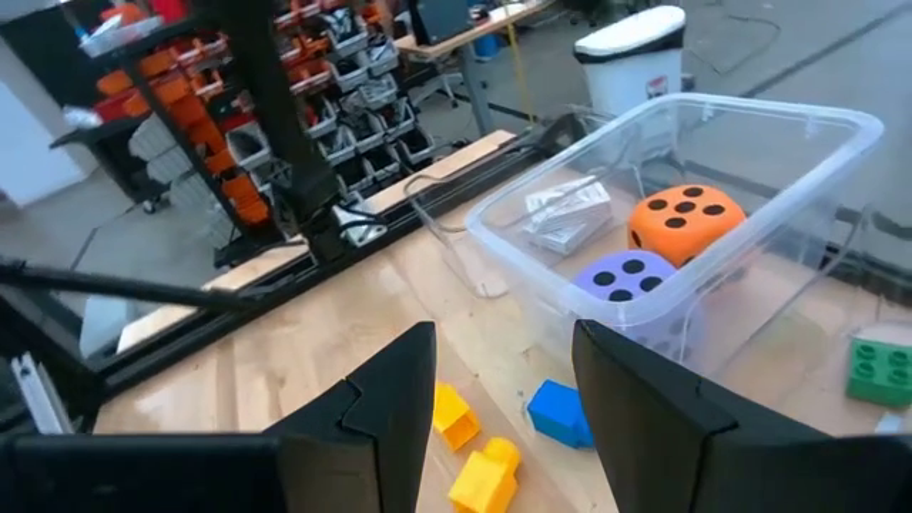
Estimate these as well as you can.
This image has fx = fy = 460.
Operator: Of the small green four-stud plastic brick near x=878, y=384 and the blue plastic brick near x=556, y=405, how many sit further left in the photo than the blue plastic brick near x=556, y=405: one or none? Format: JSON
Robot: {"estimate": "none"}
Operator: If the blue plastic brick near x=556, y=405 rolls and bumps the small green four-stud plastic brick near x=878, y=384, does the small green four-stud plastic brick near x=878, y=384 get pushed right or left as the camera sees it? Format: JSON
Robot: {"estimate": "right"}
